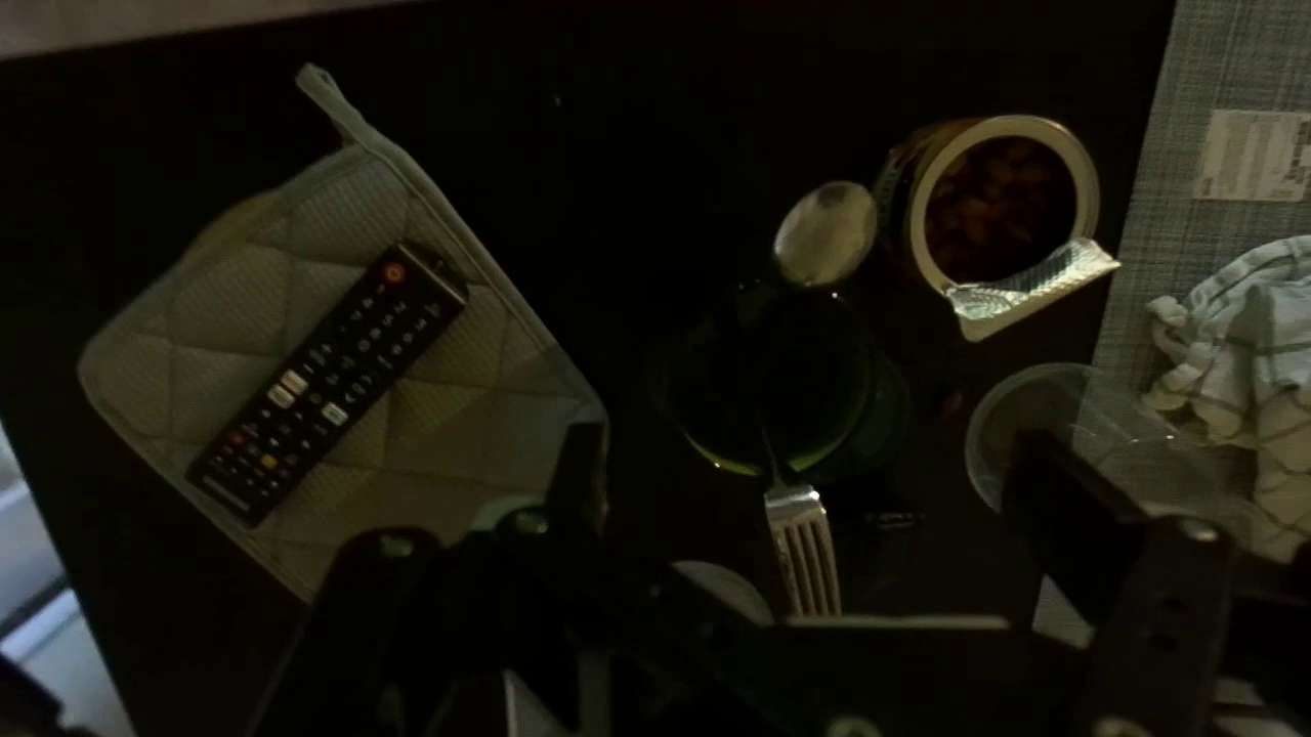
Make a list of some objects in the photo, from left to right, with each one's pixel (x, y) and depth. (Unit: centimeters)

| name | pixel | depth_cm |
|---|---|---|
| black remote control | [409, 296] | 35.2 |
| quilted gray pot holder | [483, 417] | 39.2 |
| metal fork | [796, 515] | 29.6 |
| metal spoon | [830, 231] | 25.9 |
| opened can of nuts | [998, 216] | 34.8 |
| gray woven placemat | [1220, 54] | 37.1 |
| white striped cloth | [1238, 344] | 39.0 |

